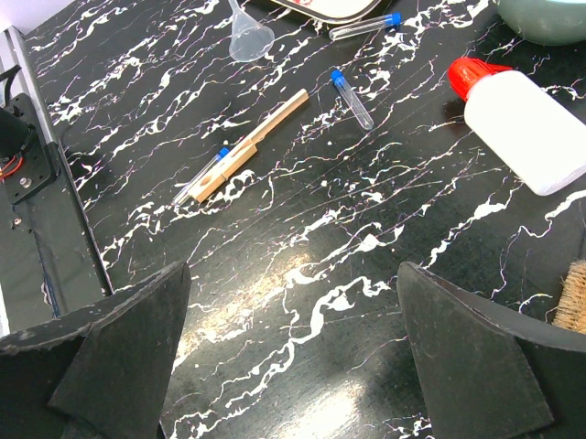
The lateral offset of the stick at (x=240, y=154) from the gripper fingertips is 6.0 cm left.
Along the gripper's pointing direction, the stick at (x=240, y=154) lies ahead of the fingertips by 23.5 cm.
